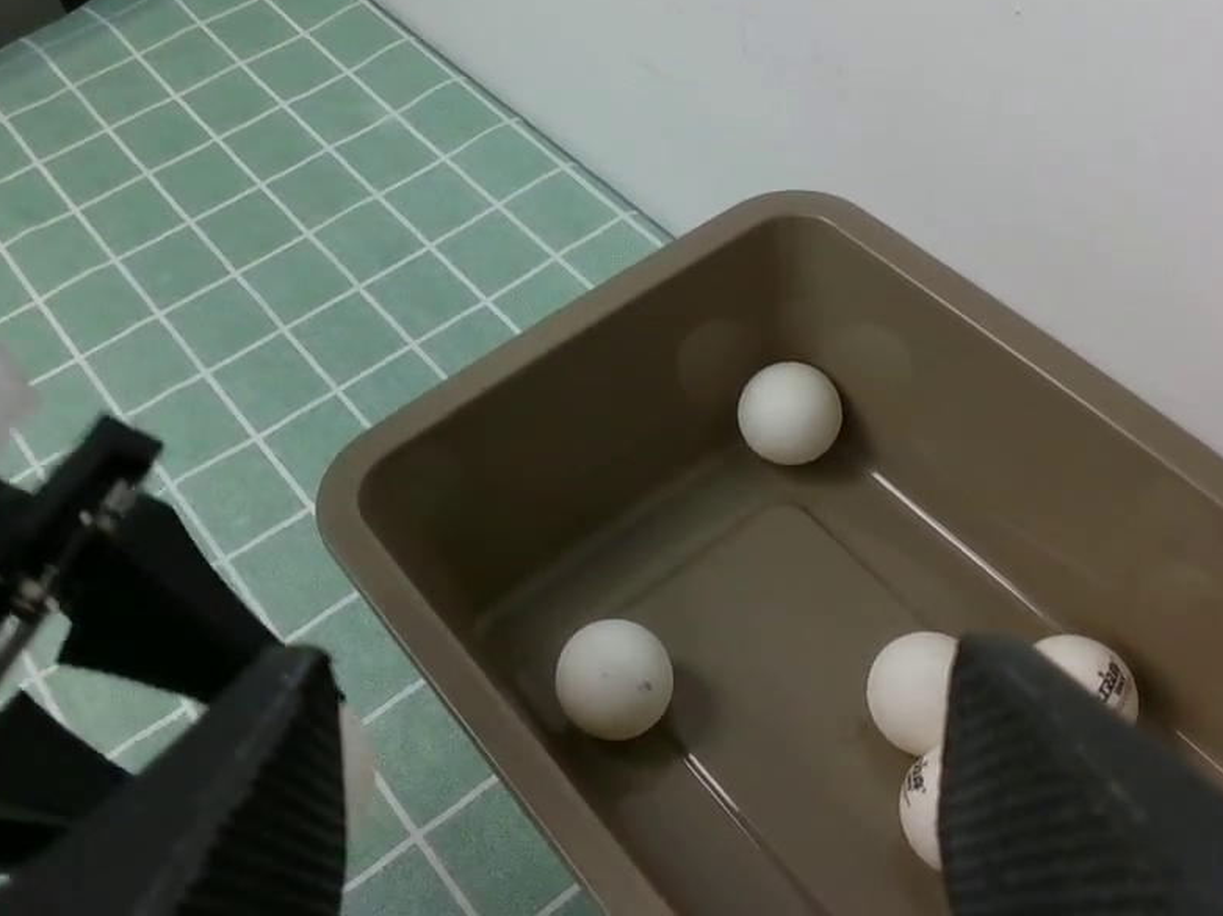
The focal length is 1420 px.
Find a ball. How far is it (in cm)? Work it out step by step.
Location: (613, 670)
Opposite edges: (613, 619), (613, 739)
Size in the image = 739 - 619 = 120 px
Real size ≈ 4.0 cm
Distance from the camera = focal length * real size / size in the image = 1420 * 4.0 / 120 = 47.3 cm
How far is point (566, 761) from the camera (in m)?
0.49
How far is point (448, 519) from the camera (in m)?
0.50
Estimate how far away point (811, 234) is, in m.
0.53
